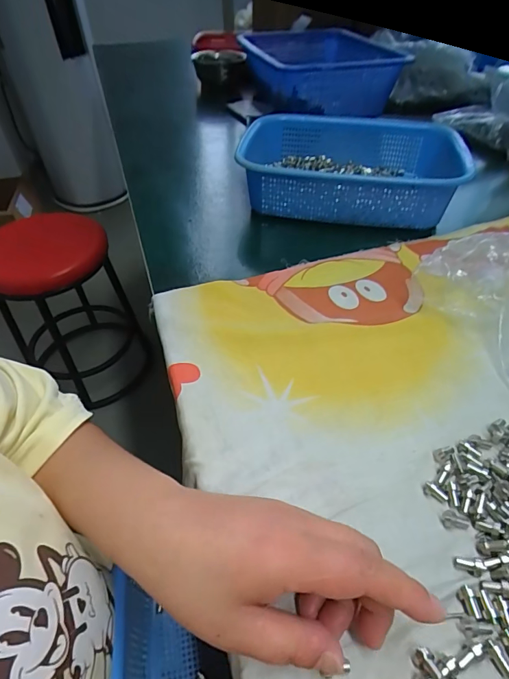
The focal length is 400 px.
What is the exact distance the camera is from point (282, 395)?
12.61 inches

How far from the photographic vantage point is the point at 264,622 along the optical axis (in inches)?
7.14

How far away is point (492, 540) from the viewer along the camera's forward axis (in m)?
0.24

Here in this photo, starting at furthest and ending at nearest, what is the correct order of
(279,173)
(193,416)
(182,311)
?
(279,173) > (182,311) > (193,416)

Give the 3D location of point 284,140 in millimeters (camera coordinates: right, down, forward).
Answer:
(43, -288, 574)

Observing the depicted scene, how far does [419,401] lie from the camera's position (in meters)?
0.31

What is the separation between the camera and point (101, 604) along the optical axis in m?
0.23

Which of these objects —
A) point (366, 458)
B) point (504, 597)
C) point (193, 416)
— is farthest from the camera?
point (193, 416)

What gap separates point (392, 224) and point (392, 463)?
1.047 ft

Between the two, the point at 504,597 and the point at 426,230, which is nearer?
the point at 504,597

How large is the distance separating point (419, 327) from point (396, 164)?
1.104 feet

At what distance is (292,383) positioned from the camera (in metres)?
0.33

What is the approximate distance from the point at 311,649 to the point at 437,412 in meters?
0.19

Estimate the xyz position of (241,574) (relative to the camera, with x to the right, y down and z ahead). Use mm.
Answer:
(-6, 105, 177)

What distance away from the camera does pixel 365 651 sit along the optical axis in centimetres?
20.5

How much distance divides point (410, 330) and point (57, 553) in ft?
1.04

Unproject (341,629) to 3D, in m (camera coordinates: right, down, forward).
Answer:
(0.045, 0.149, 0.203)

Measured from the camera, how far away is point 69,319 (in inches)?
57.18

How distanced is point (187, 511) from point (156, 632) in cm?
20.3

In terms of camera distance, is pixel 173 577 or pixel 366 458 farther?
pixel 366 458

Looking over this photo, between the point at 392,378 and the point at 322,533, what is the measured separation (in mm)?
174

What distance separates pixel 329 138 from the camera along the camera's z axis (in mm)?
592
